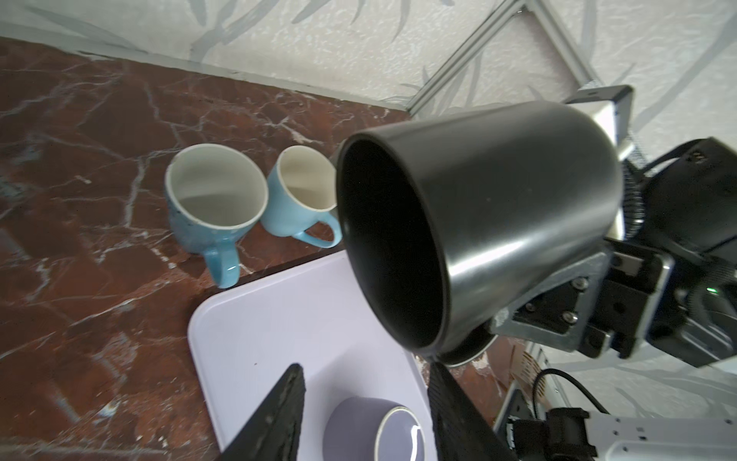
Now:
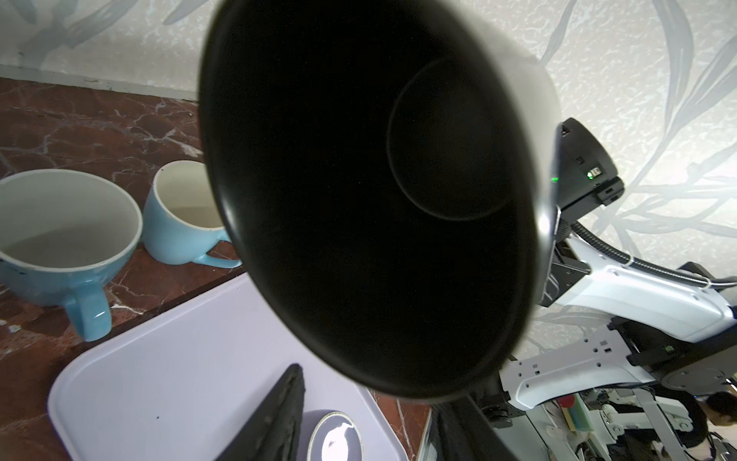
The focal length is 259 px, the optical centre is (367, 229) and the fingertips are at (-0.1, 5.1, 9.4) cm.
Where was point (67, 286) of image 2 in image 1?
[213, 240]
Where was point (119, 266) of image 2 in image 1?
[246, 230]
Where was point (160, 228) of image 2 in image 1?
[275, 203]
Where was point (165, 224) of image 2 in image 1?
[280, 200]
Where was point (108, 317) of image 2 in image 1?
[237, 271]
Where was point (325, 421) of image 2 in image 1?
[393, 410]
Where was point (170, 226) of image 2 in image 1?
[283, 202]
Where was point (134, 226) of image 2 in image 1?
[262, 199]
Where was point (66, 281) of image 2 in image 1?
[211, 235]
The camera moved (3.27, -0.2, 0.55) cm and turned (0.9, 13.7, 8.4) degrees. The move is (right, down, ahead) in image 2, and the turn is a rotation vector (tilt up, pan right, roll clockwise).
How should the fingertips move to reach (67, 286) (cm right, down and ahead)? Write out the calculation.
Same point in image 1: (213, 240)
Lens distortion: small
Without the rotation = (213, 240) rotated by (-0.9, -13.7, -8.4) degrees = (118, 279)
Parallax in x = 118 - 67 = 51 px
Pixels from centre = 118 - 367 = -249 px
Depth = (focal length * move right - pixels from centre * move ahead) / parallax = (259 * 3.27 - (-249) * 0.55) / 51 = (846.93 - (-136.95)) / 51 = 983.88 / 51 = 19.3 cm
Right of the camera: about -22.5 cm
Down from the camera: about 4.0 cm
From the fingertips = (right, down, depth) - fingertips = (-22.5, 4.0, 19.3) - (-0.1, 5.1, 9.4) = (-22.4, -1.1, 9.9) cm
Between the fingers? no
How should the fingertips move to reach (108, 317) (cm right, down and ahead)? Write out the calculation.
Same point in image 1: (237, 271)
Lens distortion: small
Without the rotation = (237, 271) rotated by (-0.9, -13.7, -8.4) degrees = (156, 309)
Parallax in x = 156 - 108 = 48 px
Pixels from centre = 156 - 367 = -211 px
Depth = (focal length * move right - pixels from centre * move ahead) / parallax = (259 * 3.27 - (-211) * 0.55) / 48 = (846.93 - (-116.05)) / 48 = 962.98 / 48 = 20.1 cm
Right of the camera: about -20.2 cm
Down from the camera: about 6.4 cm
From the fingertips = (right, down, depth) - fingertips = (-20.2, 6.4, 20.1) - (-0.1, 5.1, 9.4) = (-20.1, 1.3, 10.7) cm
Between the fingers? no
